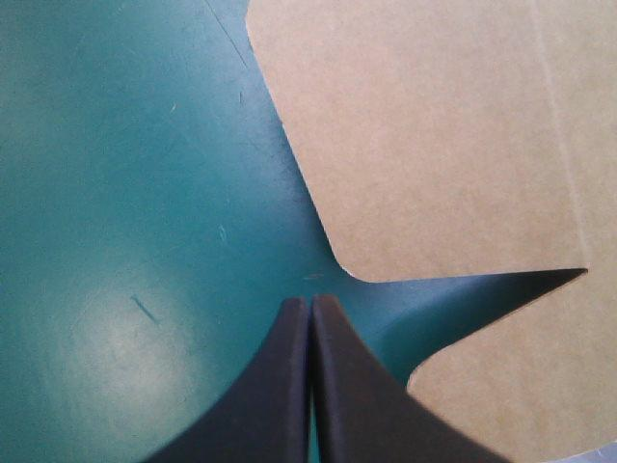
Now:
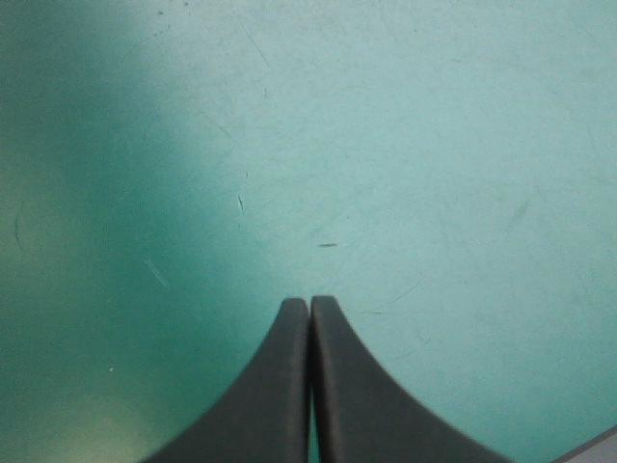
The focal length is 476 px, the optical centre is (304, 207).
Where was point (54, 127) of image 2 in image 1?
[15, 156]
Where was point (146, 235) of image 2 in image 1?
[128, 275]
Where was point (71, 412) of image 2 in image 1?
[83, 441]
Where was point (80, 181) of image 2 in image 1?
[53, 219]
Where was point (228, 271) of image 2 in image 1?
[213, 310]
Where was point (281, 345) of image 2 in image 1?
on the gripper
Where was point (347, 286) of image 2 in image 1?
hidden
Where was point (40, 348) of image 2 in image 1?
[45, 387]
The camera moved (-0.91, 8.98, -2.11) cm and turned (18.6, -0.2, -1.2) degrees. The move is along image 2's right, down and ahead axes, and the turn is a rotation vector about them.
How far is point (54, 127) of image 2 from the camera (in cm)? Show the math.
Same point in image 1: (15, 156)
Lens distortion: small
Corrected for the turn = (15, 156) rotated by (-18.6, 0.2, 1.2) degrees = (12, 306)
Disparity in y = 306 - 127 = 179 px
Pixels from centre = 306 - 207 = 99 px
Depth = (focal length · move down - pixels from centre · move ahead) / disparity = (476 · 8.98 - 99 · (-2.11)) / 179 = (4274.48 - (-208.89)) / 179 = 4483.37 / 179 = 25.0 cm
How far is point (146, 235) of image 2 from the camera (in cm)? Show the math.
Same point in image 1: (128, 275)
Lens distortion: small
Corrected for the turn = (128, 275) rotated by (-18.6, 0.2, 1.2) degrees = (108, 442)
Disparity in y = 442 - 235 = 207 px
Pixels from centre = 442 - 207 = 235 px
Depth = (focal length · move down - pixels from centre · move ahead) / disparity = (476 · 8.98 - 235 · (-2.11)) / 207 = (4274.48 - (-495.85)) / 207 = 4770.33 / 207 = 23.0 cm
